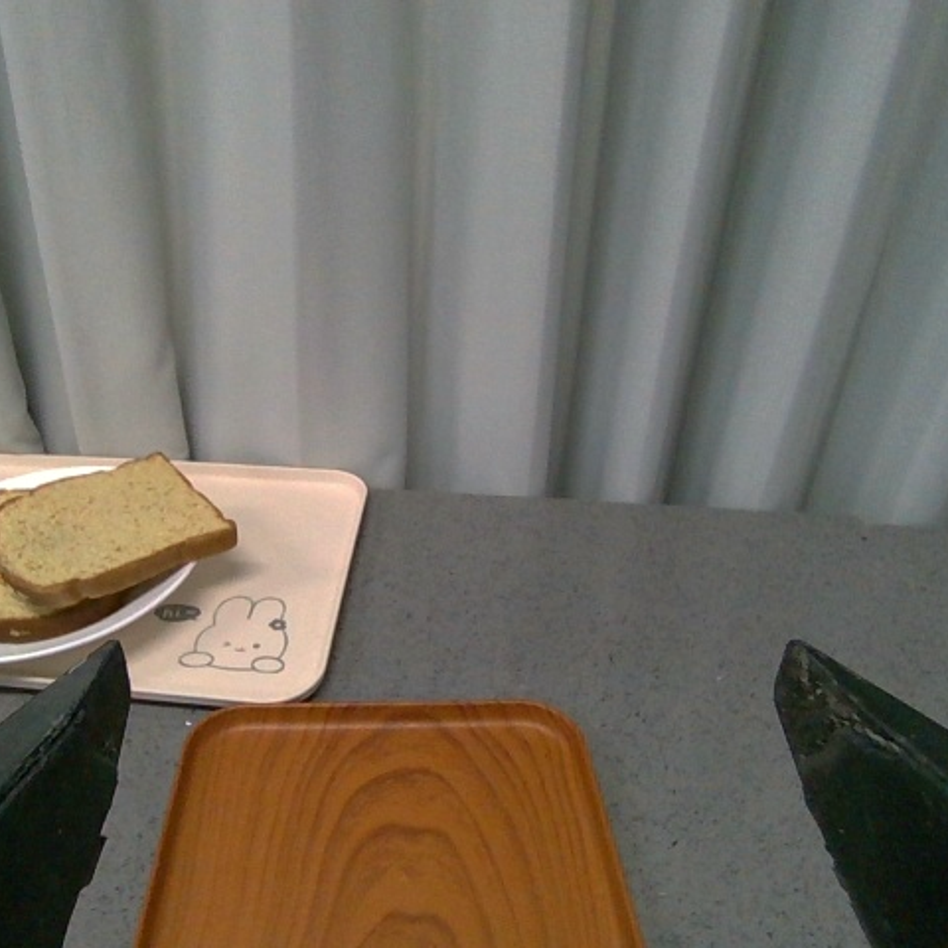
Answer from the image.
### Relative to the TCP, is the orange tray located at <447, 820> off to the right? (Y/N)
Y.

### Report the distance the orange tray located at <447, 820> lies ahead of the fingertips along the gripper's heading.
0.188 metres.

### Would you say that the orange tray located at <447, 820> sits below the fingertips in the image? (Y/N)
Y.

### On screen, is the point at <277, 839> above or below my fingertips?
Below.

